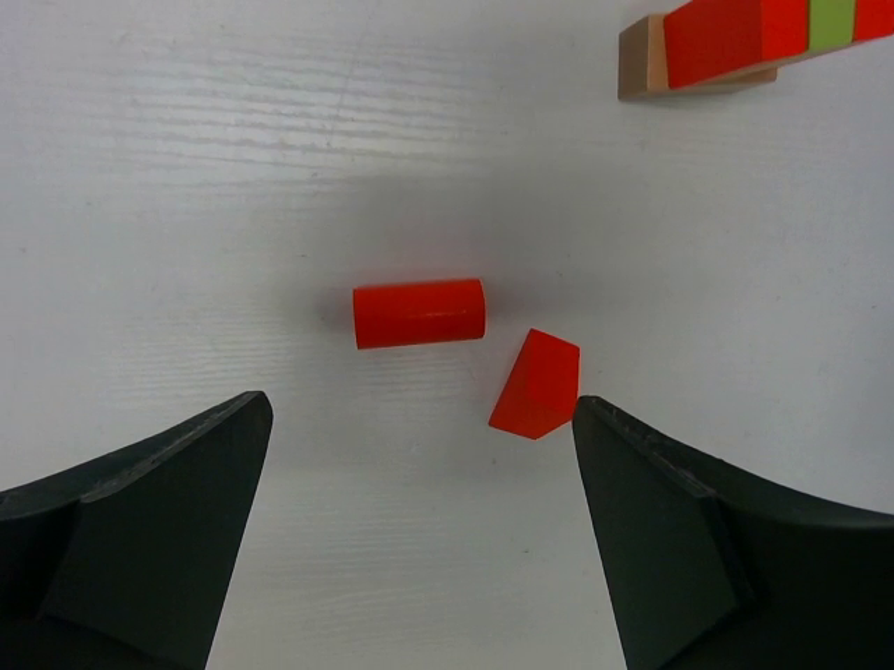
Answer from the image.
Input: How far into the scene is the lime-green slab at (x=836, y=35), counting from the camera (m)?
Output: The depth is 0.145 meters.
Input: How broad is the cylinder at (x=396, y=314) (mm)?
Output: Best guess: 23 millimeters.
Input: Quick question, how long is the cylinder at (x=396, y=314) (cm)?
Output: My estimate is 4.9 centimeters.
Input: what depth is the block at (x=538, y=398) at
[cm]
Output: Maybe 22.1 centimeters.
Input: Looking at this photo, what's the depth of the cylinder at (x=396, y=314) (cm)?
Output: Looks like 20.4 centimeters.
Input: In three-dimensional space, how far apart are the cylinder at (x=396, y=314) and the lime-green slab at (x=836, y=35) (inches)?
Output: roughly 6.1 inches
